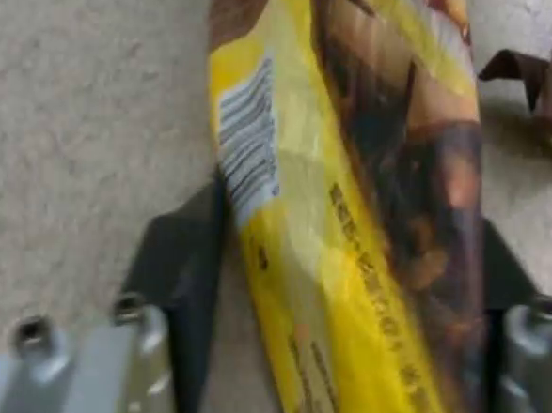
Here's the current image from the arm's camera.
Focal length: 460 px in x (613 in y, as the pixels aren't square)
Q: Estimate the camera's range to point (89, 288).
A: The camera is 13.8 cm from point (89, 288).
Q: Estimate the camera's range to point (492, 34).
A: The camera is 19.9 cm from point (492, 34).
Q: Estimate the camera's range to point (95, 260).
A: The camera is 14.0 cm from point (95, 260).
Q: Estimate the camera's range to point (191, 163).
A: The camera is 15.8 cm from point (191, 163).
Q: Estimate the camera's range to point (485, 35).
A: The camera is 19.9 cm from point (485, 35).
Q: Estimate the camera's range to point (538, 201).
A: The camera is 17.7 cm from point (538, 201).
